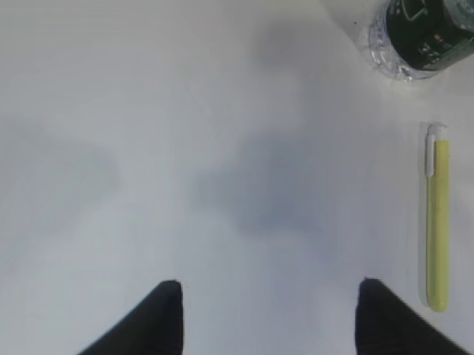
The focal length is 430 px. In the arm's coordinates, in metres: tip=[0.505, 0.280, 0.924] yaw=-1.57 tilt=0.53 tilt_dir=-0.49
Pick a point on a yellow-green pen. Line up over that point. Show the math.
Yellow-green pen: at (437, 154)
Going straight down, the gripper lands at: (201, 270)
Gap right in the image ≈ 0.162 m
Gap up in the image ≈ 0.080 m
Image right, in the arm's axes = (cos(yaw), sin(yaw)) = (cos(-1.57), sin(-1.57)) = (0.001, -1.000)
Image up, in the arm's axes = (-sin(yaw), cos(yaw)) = (1.000, 0.001)
Move = gap right * image right + gap up * image up = 0.162 * (0.001, -1.000) + 0.080 * (1.000, 0.001) = (0.080, -0.162) m
Goal = tip + move = (0.505, 0.280) + (0.080, -0.162) = (0.585, 0.118) m
Length of the move = sqrt(0.080^2 + (-0.162)^2) = 0.181 m
Lined up before moving (within 0.02 m)? 0.181 >= 0.02, so no
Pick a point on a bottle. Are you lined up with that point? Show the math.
Bottle: at (416, 38)
Going straight down, the gripper lands at: (201, 270)
Gap right in the image ≈ 0.120 m
Gap up in the image ≈ 0.141 m
Image right, in the arm's axes = (cos(yaw), sin(yaw)) = (cos(-1.57), sin(-1.57)) = (0.001, -1.000)
Image up, in the arm's axes = (-sin(yaw), cos(yaw)) = (1.000, 0.001)
Move = gap right * image right + gap up * image up = 0.120 * (0.001, -1.000) + 0.141 * (1.000, 0.001) = (0.141, -0.120) m
Goal = tip + move = (0.505, 0.280) + (0.141, -0.120) = (0.646, 0.160) m
Length of the move = sqrt(0.141^2 + (-0.120)^2) = 0.185 m
Lined up (within 0.02 m)? 0.185 >= 0.02, so no
